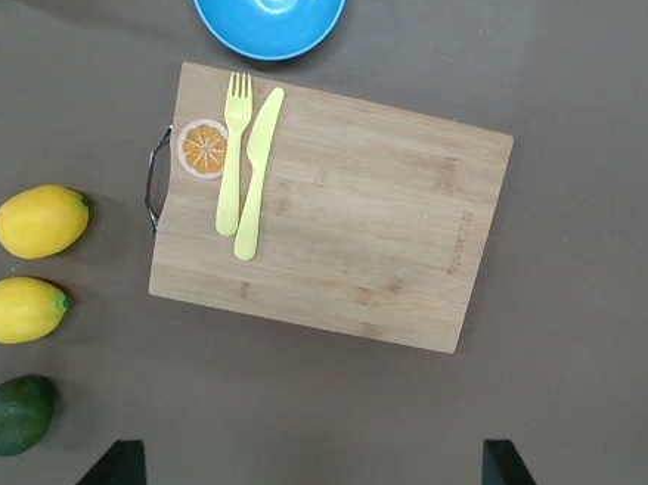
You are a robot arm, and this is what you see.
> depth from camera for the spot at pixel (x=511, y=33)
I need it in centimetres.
about 54.6 centimeters
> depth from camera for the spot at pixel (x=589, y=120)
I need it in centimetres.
about 56.4 centimeters
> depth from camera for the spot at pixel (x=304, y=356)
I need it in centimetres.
about 62.3 centimeters
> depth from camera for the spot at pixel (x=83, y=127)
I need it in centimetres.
about 56.9 centimeters
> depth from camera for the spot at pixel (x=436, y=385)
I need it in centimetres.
about 63.1 centimeters
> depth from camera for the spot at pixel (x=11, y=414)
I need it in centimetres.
about 58.4 centimeters
